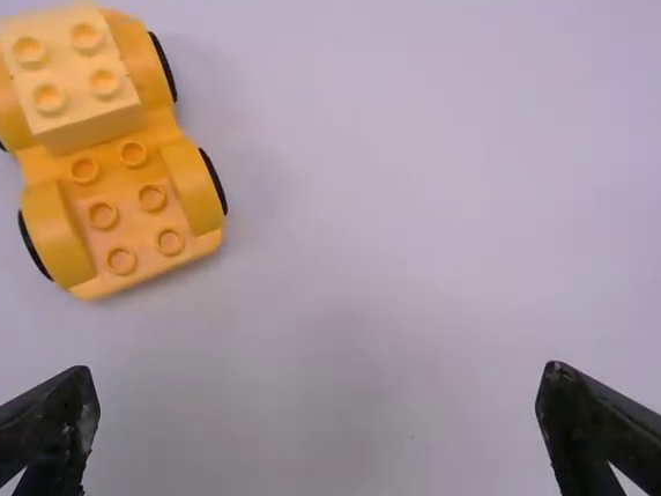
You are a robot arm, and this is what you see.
Judging from the image, the paler yellow block located at <69, 75> is about 3.5 inches long.
